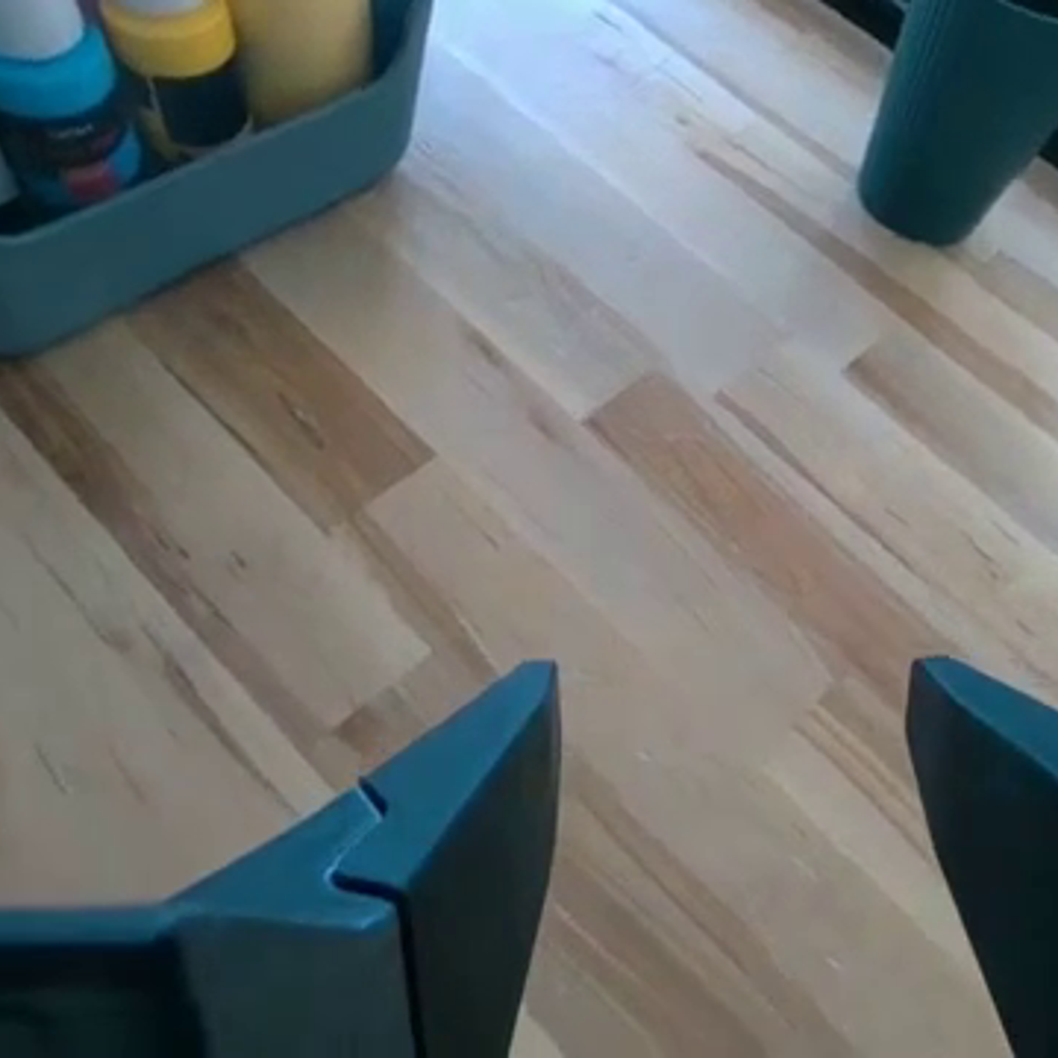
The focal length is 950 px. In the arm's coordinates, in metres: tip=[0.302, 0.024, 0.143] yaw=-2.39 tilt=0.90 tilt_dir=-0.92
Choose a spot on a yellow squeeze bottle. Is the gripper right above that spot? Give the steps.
Yellow squeeze bottle: pixel (286, 57)
Where the gripper would land: (620, 911)
Offset right in the image ≈ -0.118 m
Offset up in the image ≈ 0.235 m
Image right, in the arm's axes = (cos(yaw), sin(yaw)) = (cos(-2.39), sin(-2.39)) = (-0.731, -0.683)
Image up, in the arm's axes = (-sin(yaw), cos(yaw)) = (0.683, -0.731)
Move = offset right * image right + offset up * image up = -0.118 * (-0.731, -0.683) + 0.235 * (0.683, -0.731) = (0.247, -0.091) m
New position = tip + move = (0.302, 0.024) + (0.247, -0.091) = (0.549, -0.067) m
Distance to move = sqrt(0.247^2 + (-0.091)^2) = 0.263 m
Lined up (within 0.02 m)? 0.263 >= 0.02, so no
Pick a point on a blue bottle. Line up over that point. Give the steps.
Blue bottle: pixel (33, 48)
Where the gripper would land: (620, 911)
Offset right in the image ≈ -0.166 m
Offset up in the image ≈ 0.188 m
Image right, in the arm's axes = (cos(yaw), sin(yaw)) = (cos(-2.39), sin(-2.39)) = (-0.731, -0.683)
Image up, in the arm's axes = (-sin(yaw), cos(yaw)) = (0.683, -0.731)
Move = offset right * image right + offset up * image up = -0.166 * (-0.731, -0.683) + 0.188 * (0.683, -0.731) = (0.250, -0.024) m
New position = tip + move = (0.302, 0.024) + (0.250, -0.024) = (0.552, 0.000) m
Distance to move = sqrt(0.250^2 + (-0.024)^2) = 0.251 m
Lined up already (within 0.02 m)? 0.251 >= 0.02, so no
